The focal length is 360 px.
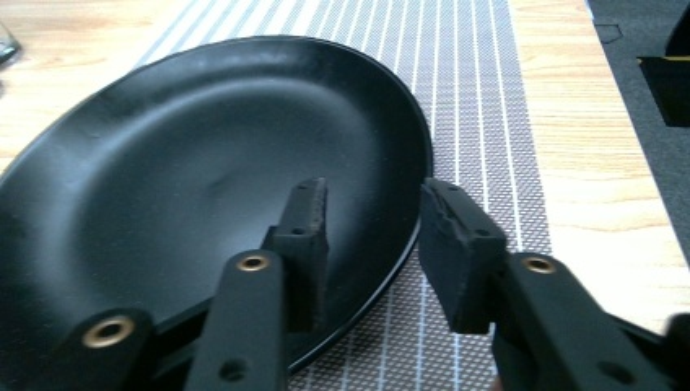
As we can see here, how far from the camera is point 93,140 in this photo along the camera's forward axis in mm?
204

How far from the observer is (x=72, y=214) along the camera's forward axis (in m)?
0.181

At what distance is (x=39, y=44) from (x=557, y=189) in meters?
0.443

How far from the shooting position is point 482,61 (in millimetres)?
227

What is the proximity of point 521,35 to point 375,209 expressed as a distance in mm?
178

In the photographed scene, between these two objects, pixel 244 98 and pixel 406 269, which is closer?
pixel 406 269

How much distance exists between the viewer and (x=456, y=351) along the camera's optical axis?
0.128 metres

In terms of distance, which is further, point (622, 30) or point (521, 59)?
point (622, 30)

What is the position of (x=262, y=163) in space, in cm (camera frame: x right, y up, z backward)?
(-4.4, 1.7, -19.0)

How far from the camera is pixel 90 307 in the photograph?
0.149 m

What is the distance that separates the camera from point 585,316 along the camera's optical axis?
0.184 ft

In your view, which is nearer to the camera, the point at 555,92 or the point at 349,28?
the point at 555,92

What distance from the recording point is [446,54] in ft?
0.776

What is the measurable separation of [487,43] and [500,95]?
55 millimetres

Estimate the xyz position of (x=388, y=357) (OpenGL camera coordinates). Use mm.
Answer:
(16, -60, -130)

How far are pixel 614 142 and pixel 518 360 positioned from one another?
0.525 ft

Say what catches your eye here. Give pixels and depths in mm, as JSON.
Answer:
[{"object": "striped placemat", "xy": [480, 123], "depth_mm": 195}]

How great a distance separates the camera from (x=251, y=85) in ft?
0.731
